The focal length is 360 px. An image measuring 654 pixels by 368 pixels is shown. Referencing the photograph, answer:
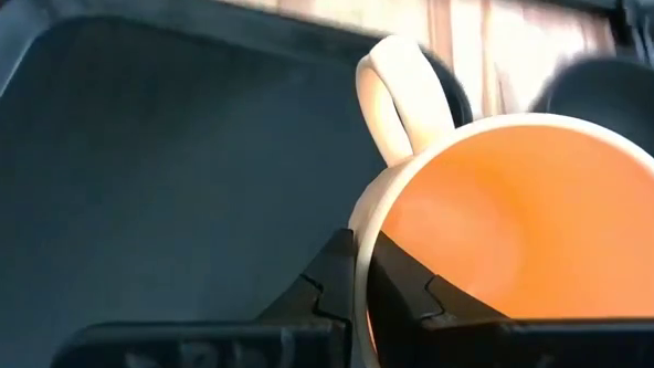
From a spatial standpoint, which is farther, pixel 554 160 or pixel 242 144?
pixel 242 144

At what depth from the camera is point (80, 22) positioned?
0.950 ft

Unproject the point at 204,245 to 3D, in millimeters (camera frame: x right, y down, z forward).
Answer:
(-81, 41, 241)

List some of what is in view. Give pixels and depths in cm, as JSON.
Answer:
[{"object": "handle", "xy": [405, 96], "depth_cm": 10.8}]

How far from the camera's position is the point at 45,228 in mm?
228

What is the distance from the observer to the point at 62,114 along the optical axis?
0.850 ft

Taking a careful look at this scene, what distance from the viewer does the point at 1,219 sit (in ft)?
0.741

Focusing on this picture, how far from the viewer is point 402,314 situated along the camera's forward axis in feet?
0.217

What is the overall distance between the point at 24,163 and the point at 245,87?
0.159 metres

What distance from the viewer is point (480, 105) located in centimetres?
32.4

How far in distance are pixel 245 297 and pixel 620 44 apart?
44.7 cm

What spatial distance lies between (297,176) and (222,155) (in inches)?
2.26

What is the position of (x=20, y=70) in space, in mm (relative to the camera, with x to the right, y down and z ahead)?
(-224, -83, 266)

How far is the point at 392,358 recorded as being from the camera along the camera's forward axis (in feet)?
0.243

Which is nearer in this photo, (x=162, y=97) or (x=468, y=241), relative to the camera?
(x=468, y=241)

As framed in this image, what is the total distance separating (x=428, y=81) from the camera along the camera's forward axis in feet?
0.359

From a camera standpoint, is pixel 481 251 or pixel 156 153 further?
pixel 156 153

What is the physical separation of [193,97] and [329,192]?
0.129 meters
